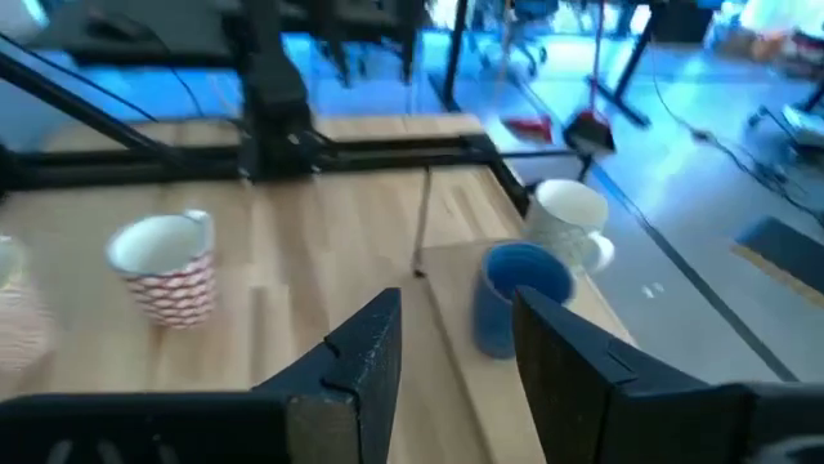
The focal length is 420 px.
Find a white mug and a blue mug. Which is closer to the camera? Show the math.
White mug: pixel (568, 212), depth ≈ 48.1 cm
Blue mug: pixel (519, 264), depth ≈ 41.0 cm
Depths: 41.0 < 48.1
Closer: blue mug
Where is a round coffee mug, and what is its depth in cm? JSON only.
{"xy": [27, 322], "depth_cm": 38.1}
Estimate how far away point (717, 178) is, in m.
2.476
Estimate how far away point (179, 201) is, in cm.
60.1
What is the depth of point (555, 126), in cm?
272.2
